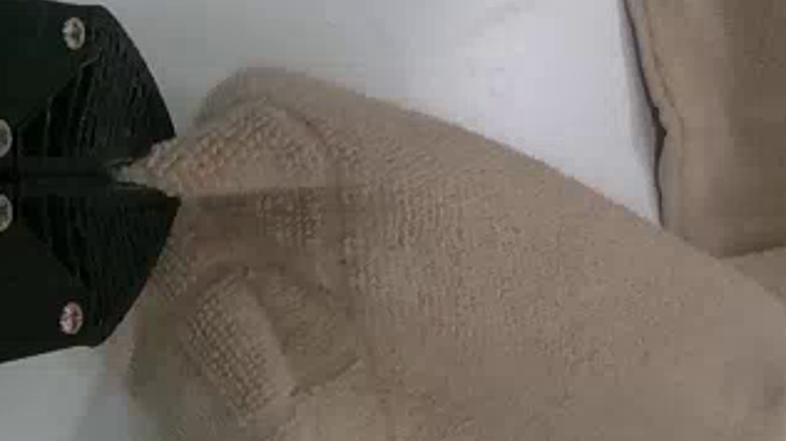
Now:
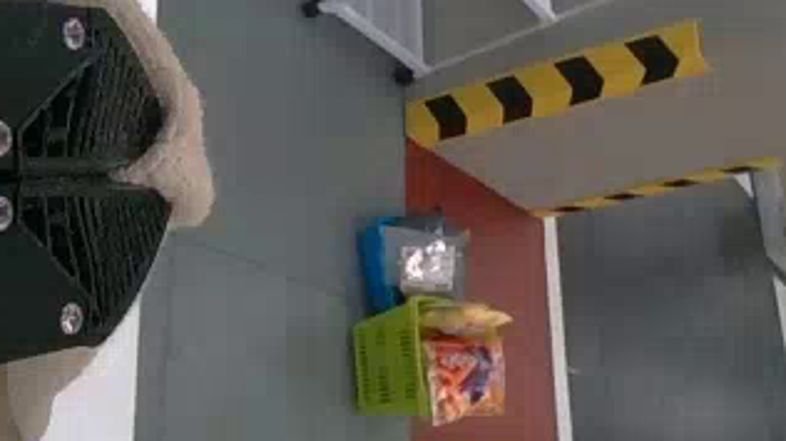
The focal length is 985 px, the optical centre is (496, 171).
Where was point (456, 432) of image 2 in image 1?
out of view
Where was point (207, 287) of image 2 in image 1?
hidden
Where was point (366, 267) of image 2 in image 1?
out of view
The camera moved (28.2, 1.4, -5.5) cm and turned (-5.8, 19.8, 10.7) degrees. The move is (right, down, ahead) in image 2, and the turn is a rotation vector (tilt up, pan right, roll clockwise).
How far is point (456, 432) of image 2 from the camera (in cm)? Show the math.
In image 1: out of view, so can't triangulate
Depth by eye: about 246.4 cm
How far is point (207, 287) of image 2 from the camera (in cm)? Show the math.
In image 1: hidden, so can't triangulate
Depth by eye: about 179.0 cm
